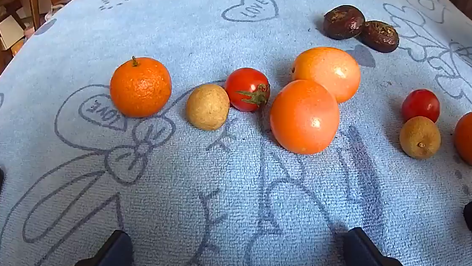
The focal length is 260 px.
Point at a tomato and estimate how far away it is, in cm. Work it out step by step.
Position in the image: (248, 87)
Edges: (239, 68), (256, 109)
Span in the image = √((256 − 239)² + (109 − 68)²) = 44 px
Real span ≈ 2.6 cm
Depth = focal length × real span / span in the image = 260 × 2.6 / 44 = 15.4 cm
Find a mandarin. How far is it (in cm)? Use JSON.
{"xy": [142, 83], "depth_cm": 13.8}
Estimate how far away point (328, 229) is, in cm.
11.0
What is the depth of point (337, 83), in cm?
14.2
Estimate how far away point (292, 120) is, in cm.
12.2
